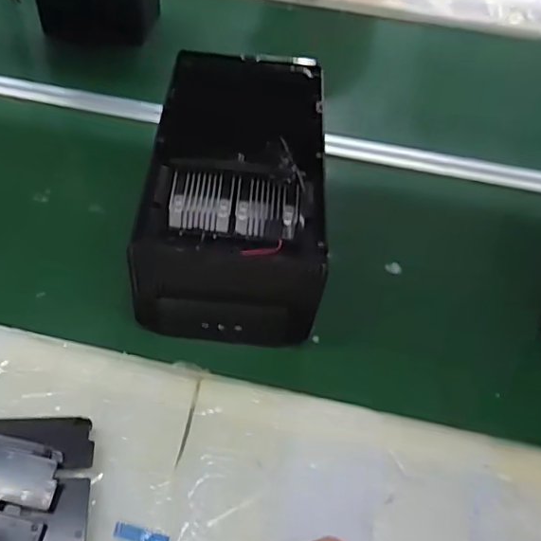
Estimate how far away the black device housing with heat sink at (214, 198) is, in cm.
63.8
